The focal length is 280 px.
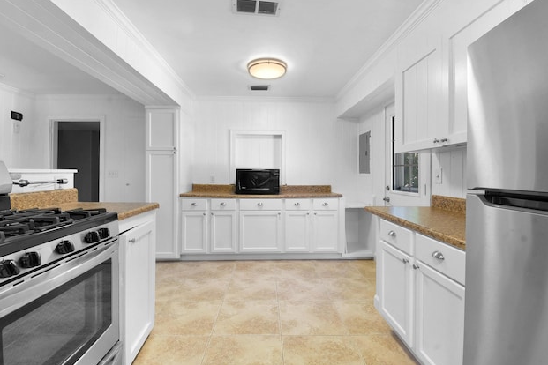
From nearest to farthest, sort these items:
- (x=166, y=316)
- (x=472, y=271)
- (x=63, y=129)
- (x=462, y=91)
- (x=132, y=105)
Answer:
(x=472, y=271) < (x=462, y=91) < (x=166, y=316) < (x=132, y=105) < (x=63, y=129)

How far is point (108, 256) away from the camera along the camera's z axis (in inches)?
50.8

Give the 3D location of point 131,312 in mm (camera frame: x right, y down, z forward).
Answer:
(-786, 716, 1531)

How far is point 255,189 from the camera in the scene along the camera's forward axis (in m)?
3.70

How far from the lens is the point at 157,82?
2714mm

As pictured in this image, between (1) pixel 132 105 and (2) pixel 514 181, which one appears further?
(1) pixel 132 105

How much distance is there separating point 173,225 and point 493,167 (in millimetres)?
3350

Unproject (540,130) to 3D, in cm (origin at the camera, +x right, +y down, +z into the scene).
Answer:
(66, -13, 70)

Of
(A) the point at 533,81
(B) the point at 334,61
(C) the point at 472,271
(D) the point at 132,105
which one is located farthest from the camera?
(D) the point at 132,105

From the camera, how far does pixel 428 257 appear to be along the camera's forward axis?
137 cm

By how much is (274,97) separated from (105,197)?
9.46 feet

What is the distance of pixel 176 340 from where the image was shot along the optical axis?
1847mm

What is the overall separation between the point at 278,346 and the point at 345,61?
258cm

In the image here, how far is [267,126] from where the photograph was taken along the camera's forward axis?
4117 mm

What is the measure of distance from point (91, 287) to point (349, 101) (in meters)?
3.22

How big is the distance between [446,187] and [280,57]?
186 cm

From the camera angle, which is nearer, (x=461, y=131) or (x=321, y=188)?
(x=461, y=131)

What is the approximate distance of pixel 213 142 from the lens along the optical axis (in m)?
4.10

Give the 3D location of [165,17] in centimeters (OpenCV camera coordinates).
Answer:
(-79, -120, 203)

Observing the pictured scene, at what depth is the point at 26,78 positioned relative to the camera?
3395mm

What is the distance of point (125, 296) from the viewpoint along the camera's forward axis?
144cm

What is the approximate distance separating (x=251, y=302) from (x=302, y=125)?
2.64 meters
